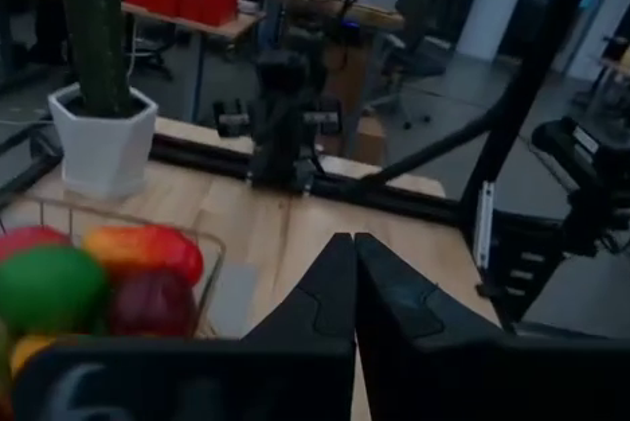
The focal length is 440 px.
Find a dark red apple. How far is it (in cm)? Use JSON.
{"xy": [155, 311], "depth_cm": 30.2}
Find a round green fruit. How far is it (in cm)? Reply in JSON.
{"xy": [47, 285], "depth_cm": 30.4}
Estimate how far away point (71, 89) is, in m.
0.640
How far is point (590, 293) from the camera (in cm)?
239.7
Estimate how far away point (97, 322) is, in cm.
33.4
